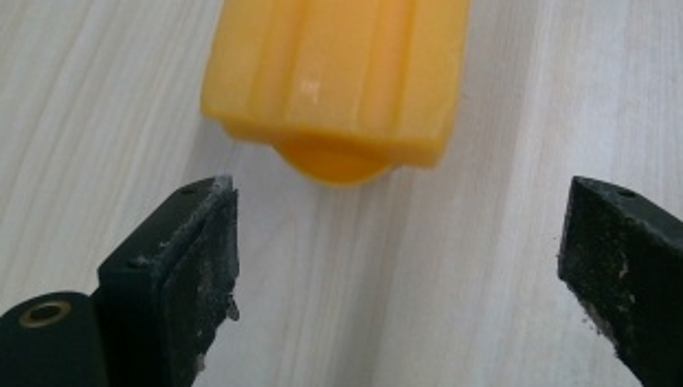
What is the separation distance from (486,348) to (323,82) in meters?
0.128

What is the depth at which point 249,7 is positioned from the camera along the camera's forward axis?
133mm

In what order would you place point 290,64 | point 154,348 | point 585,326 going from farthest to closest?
point 585,326, point 290,64, point 154,348

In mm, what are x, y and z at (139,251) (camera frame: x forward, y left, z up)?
(69, 29, -8)

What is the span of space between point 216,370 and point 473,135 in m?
0.148

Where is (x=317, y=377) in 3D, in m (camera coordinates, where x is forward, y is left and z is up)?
(0.195, 0.010, -0.074)

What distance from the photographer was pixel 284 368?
0.647 feet

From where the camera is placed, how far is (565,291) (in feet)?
0.627

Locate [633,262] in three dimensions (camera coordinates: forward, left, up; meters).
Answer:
(0.077, -0.048, -0.011)

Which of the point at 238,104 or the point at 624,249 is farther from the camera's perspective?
the point at 238,104

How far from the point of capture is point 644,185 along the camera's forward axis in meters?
0.196

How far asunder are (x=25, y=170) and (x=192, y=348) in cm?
20.2

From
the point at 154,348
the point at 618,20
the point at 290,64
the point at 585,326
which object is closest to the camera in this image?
the point at 154,348

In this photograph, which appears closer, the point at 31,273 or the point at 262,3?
the point at 262,3

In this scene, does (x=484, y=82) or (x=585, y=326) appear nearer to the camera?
(x=585, y=326)

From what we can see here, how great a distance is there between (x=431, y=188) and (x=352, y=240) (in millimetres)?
41

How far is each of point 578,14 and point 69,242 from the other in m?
0.258

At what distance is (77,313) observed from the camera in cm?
6.5

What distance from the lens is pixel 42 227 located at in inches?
8.78

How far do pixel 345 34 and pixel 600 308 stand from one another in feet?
0.296

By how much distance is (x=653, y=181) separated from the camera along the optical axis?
196 mm

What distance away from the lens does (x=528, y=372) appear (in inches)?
7.35

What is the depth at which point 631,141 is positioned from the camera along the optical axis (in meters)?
0.200
